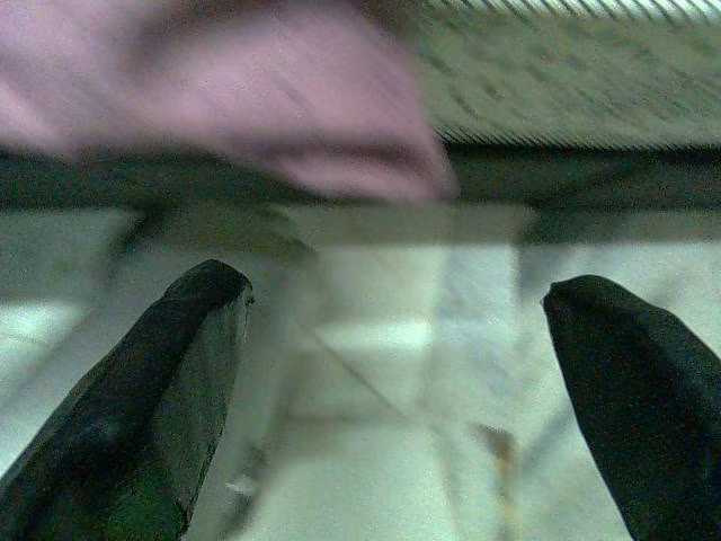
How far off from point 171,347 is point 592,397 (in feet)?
0.238

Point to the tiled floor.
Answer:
(383,452)

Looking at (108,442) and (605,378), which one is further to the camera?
(605,378)

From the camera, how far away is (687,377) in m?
0.062

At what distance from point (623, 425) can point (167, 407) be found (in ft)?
0.226

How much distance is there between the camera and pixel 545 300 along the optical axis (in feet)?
0.362

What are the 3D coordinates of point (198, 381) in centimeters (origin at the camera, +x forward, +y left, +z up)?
(7.2, 2.5, -1.8)

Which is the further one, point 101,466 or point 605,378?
point 605,378

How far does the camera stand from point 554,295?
10.3cm

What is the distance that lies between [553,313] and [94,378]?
9.0cm

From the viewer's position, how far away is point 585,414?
8.7cm

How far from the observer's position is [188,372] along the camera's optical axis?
6.8 cm

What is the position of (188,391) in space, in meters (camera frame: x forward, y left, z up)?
(0.069, 0.025, -0.019)

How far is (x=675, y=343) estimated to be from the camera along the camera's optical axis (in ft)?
0.224

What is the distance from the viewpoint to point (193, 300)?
0.255 ft

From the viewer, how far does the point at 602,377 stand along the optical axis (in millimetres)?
80
